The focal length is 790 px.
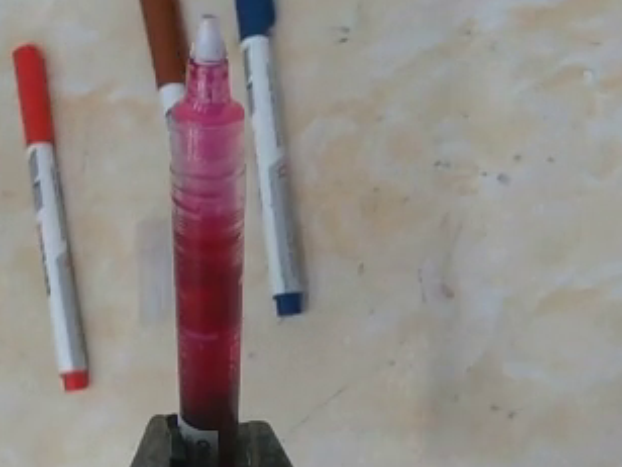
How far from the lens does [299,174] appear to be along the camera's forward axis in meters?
0.287

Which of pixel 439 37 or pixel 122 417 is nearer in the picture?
pixel 439 37

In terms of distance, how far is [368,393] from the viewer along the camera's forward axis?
269 millimetres

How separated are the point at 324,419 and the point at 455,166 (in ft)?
0.315

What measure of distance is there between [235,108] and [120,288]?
8.67 inches

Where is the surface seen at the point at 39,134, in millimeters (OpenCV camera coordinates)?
(-109, -40, 316)

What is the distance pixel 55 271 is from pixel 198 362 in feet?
0.672

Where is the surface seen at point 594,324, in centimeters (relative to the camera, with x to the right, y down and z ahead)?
(8.7, 2.8, 25.0)

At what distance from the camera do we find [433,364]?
0.264 meters

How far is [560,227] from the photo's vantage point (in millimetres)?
257

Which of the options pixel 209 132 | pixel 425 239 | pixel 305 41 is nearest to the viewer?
pixel 209 132

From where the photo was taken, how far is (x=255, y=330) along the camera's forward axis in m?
0.285

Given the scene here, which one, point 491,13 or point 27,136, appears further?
point 27,136

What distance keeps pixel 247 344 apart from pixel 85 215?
0.287 feet

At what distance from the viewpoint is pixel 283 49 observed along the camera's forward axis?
0.969 ft

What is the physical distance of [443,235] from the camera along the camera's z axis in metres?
0.268

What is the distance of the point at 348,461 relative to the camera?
0.879 feet

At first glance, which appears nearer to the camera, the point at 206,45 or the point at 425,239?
the point at 206,45

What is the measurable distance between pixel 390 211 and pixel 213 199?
178 mm

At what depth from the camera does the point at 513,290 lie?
259 mm

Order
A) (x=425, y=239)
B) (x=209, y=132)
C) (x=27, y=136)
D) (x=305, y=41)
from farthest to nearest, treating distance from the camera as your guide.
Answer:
(x=27, y=136) > (x=305, y=41) > (x=425, y=239) > (x=209, y=132)

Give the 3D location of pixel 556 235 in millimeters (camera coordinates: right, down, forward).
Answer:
(77, 1, 257)

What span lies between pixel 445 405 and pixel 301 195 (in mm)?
88
